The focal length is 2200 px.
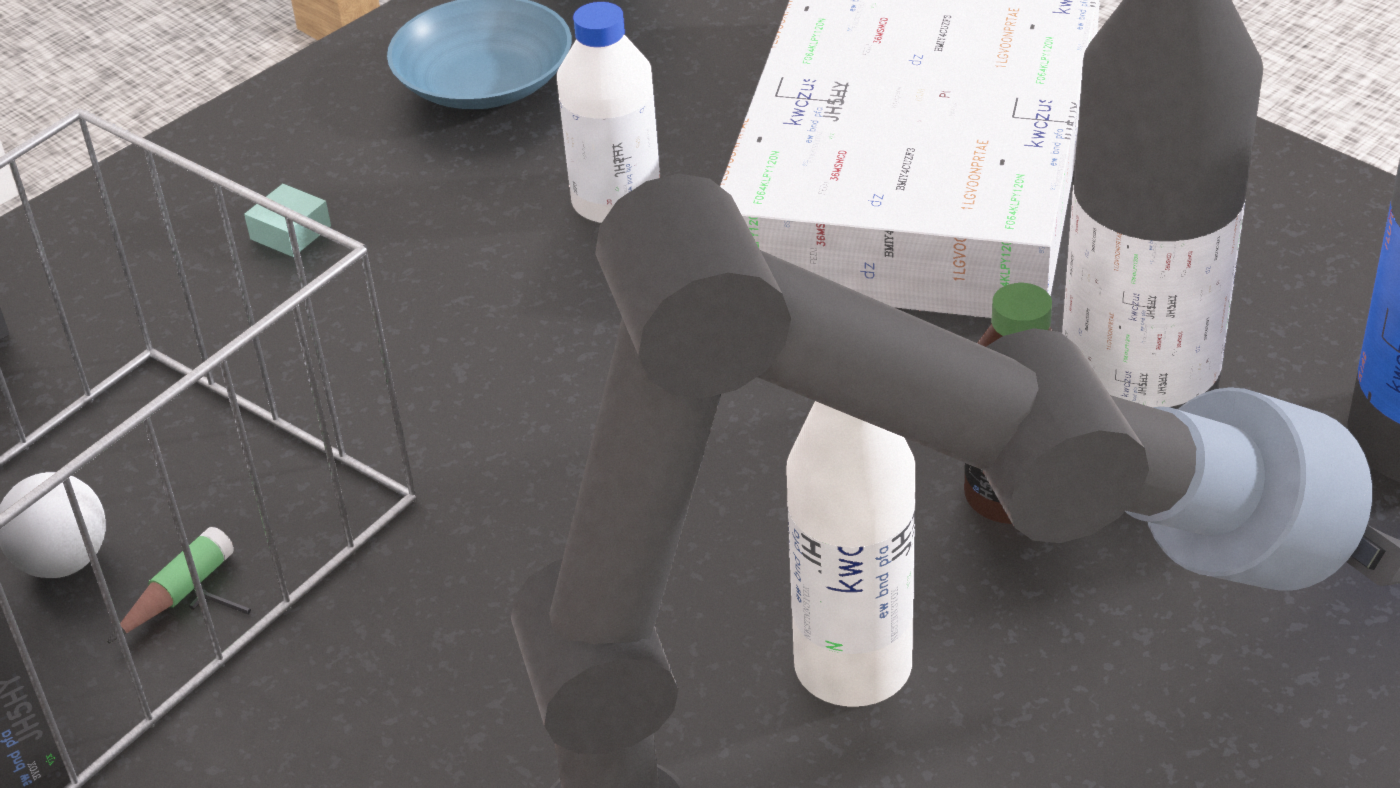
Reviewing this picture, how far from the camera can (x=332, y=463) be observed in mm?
1146

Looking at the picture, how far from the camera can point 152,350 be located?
132.0 centimetres

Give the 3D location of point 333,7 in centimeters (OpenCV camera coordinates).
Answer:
(-50.4, -53.1, 301.8)

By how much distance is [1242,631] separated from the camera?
3.669 feet

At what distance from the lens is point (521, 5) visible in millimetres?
1545

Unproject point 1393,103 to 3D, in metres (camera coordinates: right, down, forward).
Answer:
(0.901, -0.378, 2.854)

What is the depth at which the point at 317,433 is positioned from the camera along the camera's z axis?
1.267 metres

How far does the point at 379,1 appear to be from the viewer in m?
3.173

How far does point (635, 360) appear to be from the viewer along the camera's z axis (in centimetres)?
82.0

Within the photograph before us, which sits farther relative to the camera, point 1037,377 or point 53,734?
point 53,734

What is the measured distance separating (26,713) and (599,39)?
0.523 meters

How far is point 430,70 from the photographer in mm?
1527

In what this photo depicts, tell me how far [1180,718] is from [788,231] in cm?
38.4

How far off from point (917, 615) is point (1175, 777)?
0.159m

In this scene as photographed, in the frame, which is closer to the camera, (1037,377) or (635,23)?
(1037,377)

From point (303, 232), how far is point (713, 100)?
296 millimetres

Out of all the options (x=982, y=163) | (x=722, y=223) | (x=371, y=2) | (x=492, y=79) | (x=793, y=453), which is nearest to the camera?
(x=722, y=223)
